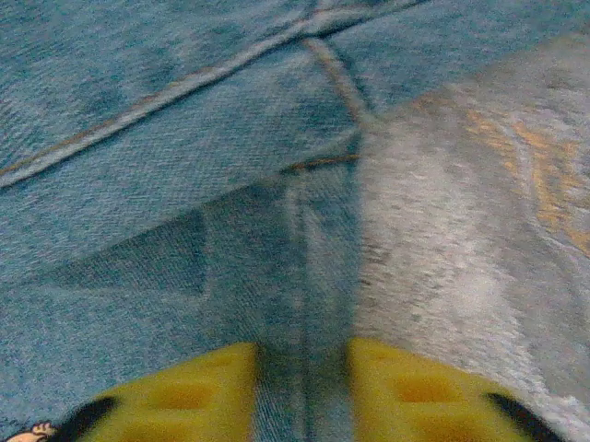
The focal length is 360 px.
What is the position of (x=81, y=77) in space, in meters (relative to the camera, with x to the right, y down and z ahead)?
(-0.048, -0.032, 0.079)

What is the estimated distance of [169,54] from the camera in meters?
0.077

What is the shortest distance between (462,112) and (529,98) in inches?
0.57

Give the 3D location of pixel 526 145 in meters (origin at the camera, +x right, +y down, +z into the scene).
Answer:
(0.052, -0.017, 0.080)

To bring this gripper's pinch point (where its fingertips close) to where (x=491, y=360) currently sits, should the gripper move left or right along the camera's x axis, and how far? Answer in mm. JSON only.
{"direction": "right", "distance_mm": 49}

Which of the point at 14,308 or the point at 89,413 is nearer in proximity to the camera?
the point at 89,413

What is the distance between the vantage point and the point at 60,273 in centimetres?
9.4

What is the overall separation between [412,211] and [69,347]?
9.9cm

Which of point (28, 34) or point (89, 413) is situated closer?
point (89, 413)

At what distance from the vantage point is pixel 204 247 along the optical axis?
8.9 cm

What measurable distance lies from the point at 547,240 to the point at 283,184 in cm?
6.4

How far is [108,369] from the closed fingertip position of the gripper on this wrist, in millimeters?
54

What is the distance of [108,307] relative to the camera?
9.5 cm

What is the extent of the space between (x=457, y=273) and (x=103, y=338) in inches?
3.71

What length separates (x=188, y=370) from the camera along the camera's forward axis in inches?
2.93

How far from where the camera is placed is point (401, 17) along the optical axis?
0.072 metres

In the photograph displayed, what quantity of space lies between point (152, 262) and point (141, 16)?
0.058 m

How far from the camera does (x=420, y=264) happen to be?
0.286 ft

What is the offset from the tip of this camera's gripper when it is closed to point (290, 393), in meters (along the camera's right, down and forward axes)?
(-0.002, 0.010, 0.002)

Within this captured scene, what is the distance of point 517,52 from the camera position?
7.6 centimetres

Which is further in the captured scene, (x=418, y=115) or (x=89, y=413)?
(x=418, y=115)

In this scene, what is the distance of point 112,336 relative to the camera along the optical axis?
0.318 feet

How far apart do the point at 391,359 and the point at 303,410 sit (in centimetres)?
3.4

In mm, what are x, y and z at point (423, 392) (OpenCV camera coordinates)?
(26, 35, 72)
